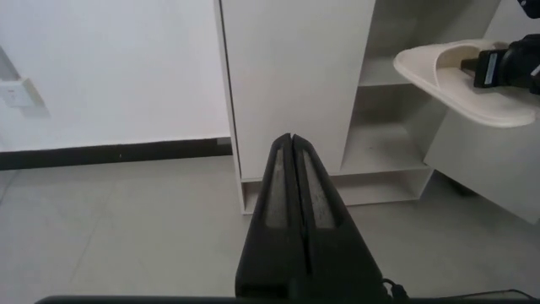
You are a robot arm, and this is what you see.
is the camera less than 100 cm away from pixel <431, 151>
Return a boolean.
true
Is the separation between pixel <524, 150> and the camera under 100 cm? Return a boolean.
true
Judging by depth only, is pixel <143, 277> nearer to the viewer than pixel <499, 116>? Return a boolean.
false
